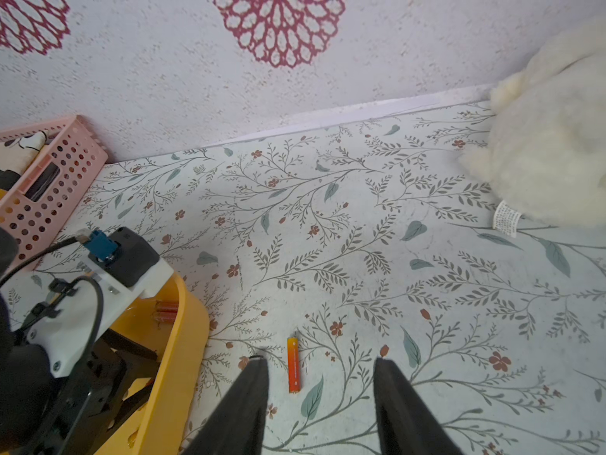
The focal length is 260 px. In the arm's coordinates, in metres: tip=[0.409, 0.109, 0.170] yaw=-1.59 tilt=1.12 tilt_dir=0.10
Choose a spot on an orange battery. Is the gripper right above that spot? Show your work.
Orange battery: pixel (293, 354)
Where the gripper would land: (362, 411)
Offset right in the picture ≈ -0.061 m
Offset up in the picture ≈ 0.041 m
Picture right, in the arm's axes = (cos(yaw), sin(yaw)) = (cos(-1.59), sin(-1.59)) = (-0.019, -1.000)
Picture up, in the arm's axes = (-sin(yaw), cos(yaw)) = (1.000, -0.019)
Move = offset right · picture right + offset up · picture up = -0.061 · (-0.019, -1.000) + 0.041 · (1.000, -0.019) = (0.042, 0.060) m
New position = tip + move = (0.409, 0.109) + (0.042, 0.060) = (0.451, 0.169) m
Length of the move = √(0.042² + 0.060²) = 0.073 m
Lined up (within 0.02 m)? 0.073 ≥ 0.02, so no
